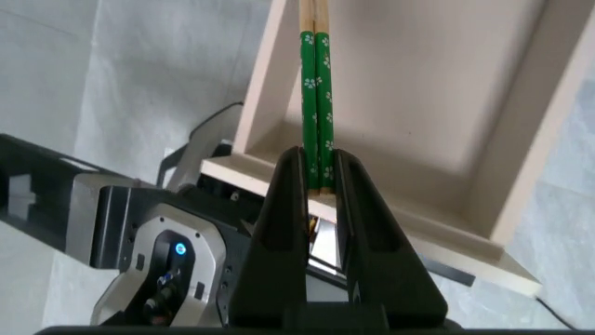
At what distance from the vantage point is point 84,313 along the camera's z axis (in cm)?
131.9

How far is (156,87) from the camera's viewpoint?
3.441 feet

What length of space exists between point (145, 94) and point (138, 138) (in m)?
0.162

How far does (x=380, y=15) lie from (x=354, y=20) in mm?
42

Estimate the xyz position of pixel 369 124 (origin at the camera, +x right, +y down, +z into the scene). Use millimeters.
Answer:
(122, -72, 508)

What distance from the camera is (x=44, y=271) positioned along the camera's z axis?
1.308 meters

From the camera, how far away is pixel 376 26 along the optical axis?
0.501 m

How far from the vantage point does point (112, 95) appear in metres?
1.106

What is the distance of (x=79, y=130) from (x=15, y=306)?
2.551 ft

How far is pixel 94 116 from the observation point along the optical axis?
3.774 ft

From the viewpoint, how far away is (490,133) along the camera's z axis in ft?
1.514

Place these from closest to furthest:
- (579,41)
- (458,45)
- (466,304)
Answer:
(579,41) < (458,45) < (466,304)

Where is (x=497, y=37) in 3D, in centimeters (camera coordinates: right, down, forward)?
(30.2, -19.4, 45.5)

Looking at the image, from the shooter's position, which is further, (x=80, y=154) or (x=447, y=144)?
(x=80, y=154)

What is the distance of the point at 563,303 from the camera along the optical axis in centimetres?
77.5

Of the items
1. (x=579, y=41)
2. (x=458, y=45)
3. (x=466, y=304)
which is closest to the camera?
(x=579, y=41)

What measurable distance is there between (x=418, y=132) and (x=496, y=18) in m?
0.195

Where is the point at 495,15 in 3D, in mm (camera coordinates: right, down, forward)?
(292, -222, 444)

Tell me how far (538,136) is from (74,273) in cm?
160.5

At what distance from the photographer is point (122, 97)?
1094mm

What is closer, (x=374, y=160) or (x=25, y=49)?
(x=374, y=160)

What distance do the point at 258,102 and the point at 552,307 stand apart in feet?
3.013
